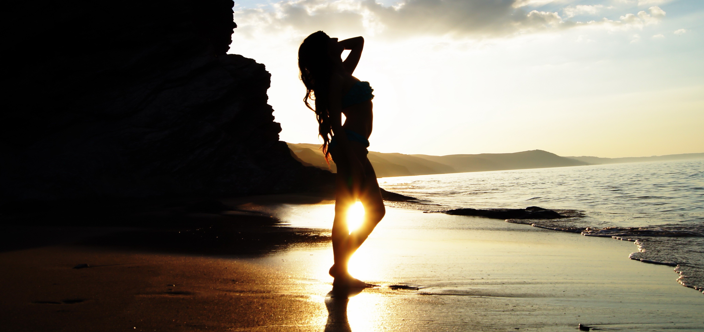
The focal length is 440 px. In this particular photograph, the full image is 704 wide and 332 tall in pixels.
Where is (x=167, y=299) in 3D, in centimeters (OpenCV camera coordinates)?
(-111, 80, 261)

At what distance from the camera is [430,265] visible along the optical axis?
417 centimetres

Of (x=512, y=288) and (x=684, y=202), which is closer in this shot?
(x=512, y=288)

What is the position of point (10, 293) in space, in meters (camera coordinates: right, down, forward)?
(-2.04, 0.76, 2.58)

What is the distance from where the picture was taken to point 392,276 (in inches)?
142

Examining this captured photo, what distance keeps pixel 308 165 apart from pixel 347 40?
18.8m

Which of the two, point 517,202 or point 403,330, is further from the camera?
point 517,202

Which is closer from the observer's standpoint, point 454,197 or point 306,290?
point 306,290

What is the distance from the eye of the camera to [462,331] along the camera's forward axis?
227 centimetres

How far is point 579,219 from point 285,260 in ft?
27.5

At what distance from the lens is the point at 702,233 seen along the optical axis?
748 centimetres

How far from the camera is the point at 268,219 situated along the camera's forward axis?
8.87 metres

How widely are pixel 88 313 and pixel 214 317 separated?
25.7 inches

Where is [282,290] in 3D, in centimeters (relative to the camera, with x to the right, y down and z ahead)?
(-48, 85, 300)

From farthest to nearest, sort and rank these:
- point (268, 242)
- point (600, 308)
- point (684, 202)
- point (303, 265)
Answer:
point (684, 202), point (268, 242), point (303, 265), point (600, 308)

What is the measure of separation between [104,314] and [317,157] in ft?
217

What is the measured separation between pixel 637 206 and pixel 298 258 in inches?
475

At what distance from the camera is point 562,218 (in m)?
10.9

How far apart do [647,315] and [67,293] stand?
351 centimetres

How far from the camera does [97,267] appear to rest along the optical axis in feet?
11.4

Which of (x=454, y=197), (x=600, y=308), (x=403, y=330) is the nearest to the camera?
(x=403, y=330)

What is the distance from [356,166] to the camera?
2.99 m

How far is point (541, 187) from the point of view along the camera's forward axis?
28.4m
